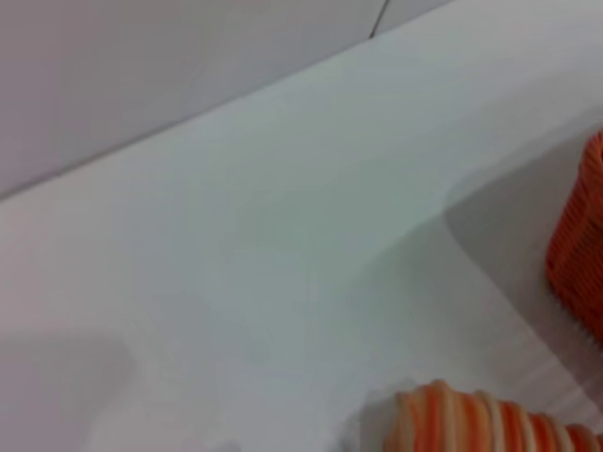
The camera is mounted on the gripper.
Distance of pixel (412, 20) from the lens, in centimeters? Approximately 47.6 cm.
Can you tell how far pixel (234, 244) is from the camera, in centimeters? Close to 33.4 cm.
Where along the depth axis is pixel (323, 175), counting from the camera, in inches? 14.7 in.
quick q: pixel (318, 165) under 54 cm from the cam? Yes.
